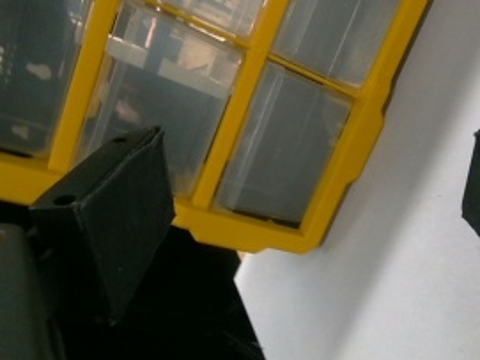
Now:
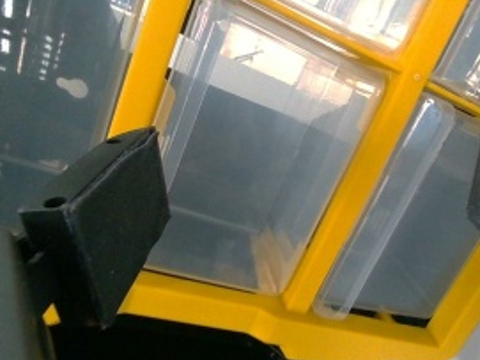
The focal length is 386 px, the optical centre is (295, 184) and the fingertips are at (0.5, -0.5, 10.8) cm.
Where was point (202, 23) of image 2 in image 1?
[124, 24]
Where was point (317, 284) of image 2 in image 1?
[213, 187]
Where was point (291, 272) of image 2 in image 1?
[195, 180]
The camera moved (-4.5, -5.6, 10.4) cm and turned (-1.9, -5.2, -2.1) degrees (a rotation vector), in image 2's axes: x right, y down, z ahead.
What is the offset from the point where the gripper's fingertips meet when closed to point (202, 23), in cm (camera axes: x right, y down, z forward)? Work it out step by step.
In image 1: (124, 24)
Lens distortion: small
Without the rotation = (124, 24) rotated by (1.9, 5.2, 2.1) degrees = (168, 9)
Parallax in x = 168 - 202 = -34 px
Pixels from centre = 168 - 295 = -127 px
Depth = (focal length · move right - pixels from centre · move ahead) / parallax = (386 · (-4.5) - (-127) · 10.4) / (-34) = (-1737 - (-1320.8)) / (-34) = -416.2 / (-34) = 12.2 cm
Right of the camera = (x - centre x) · depth / focal length = (202 - 295) · 12.2 / 386 = -2.9 cm
Down from the camera = (y - centre y) · depth / focal length = (23 - 184) · 12.2 / 386 = -5.1 cm
Offset = (right, down, depth) - fingertips = (-2.9, -5.1, 12.2) - (0.5, -0.5, 10.8) = (-3.4, -4.6, 1.4) cm
Is that point where the fingertips would close? no
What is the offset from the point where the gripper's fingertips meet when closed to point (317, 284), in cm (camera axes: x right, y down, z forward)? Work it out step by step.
In image 1: (213, 187)
Lens distortion: small
Without the rotation = (213, 187) rotated by (1.9, 5.2, 2.1) degrees = (249, 172)
Parallax in y = 172 - 284 = -112 px
Pixels from centre = 172 - 184 = -12 px
Depth = (focal length · move down - pixels from centre · move ahead) / parallax = (386 · (-5.6) - (-12) · 10.4) / (-112) = (-2161.6 - (-124.8)) / (-112) = -2036.8 / (-112) = 18.2 cm
Right of the camera = (x - centre x) · depth / focal length = (317 - 295) · 18.2 / 386 = 1.0 cm
Down from the camera = (y - centre y) · depth / focal length = (284 - 184) · 18.2 / 386 = 4.7 cm
Offset = (right, down, depth) - fingertips = (1.0, 4.7, 18.2) - (0.5, -0.5, 10.8) = (0.5, 5.2, 7.4) cm
Is that point where the fingertips would close? no
